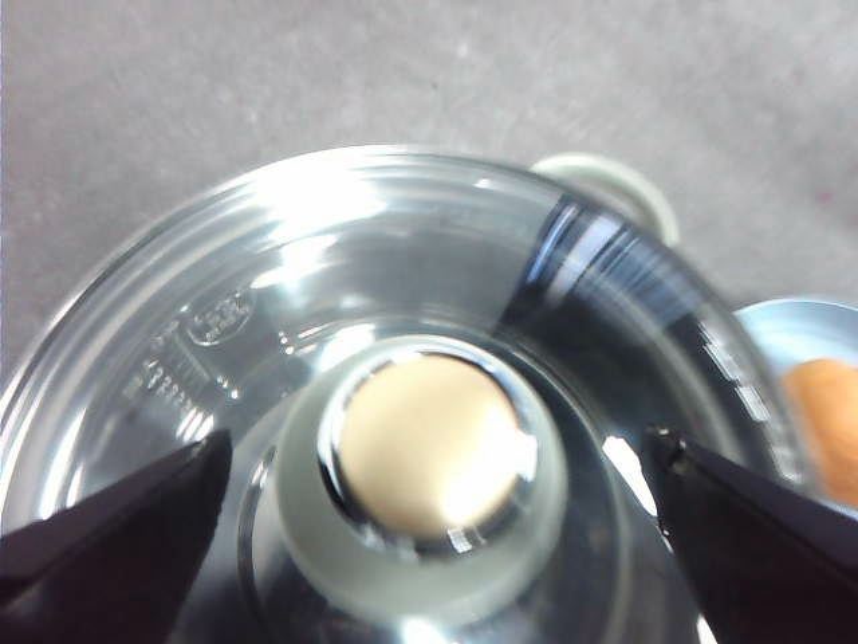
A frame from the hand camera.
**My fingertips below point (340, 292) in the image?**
yes

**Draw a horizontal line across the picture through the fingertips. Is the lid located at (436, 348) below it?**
no

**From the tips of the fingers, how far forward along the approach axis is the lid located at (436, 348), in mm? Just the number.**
16

